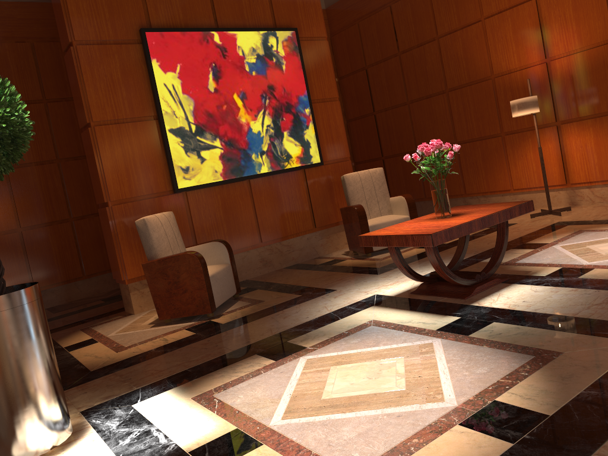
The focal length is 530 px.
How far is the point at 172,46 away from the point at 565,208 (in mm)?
4959

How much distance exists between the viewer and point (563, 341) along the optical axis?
2620 millimetres

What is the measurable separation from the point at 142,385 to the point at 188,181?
2.81m

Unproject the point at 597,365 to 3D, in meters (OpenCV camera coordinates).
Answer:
(1.28, 0.69, 2.29)

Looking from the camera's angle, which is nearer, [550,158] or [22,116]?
[22,116]

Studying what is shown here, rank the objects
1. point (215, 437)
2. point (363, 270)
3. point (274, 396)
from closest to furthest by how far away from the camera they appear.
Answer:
point (215, 437) → point (274, 396) → point (363, 270)

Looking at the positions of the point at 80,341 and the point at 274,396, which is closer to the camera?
the point at 274,396

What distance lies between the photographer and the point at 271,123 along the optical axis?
6.26m

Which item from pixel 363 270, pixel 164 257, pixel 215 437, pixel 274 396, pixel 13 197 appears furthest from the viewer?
pixel 13 197

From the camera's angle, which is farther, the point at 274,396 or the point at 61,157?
the point at 61,157

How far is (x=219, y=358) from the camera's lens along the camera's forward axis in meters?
3.40

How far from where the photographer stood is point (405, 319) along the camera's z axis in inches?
136

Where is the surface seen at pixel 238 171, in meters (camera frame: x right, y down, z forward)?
(-0.75, -0.40, 5.98)

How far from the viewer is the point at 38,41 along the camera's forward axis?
6.97 metres

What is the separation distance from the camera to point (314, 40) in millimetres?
6808

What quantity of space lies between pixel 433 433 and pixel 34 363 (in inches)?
73.2

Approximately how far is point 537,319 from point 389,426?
1.33 meters

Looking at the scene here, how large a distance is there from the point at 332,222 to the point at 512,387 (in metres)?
4.59

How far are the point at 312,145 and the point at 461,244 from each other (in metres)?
2.78

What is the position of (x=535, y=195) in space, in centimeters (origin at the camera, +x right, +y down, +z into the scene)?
(313, -16, 713)

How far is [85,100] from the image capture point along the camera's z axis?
17.0 ft

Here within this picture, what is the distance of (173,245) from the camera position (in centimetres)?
494

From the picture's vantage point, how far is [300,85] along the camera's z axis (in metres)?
6.54
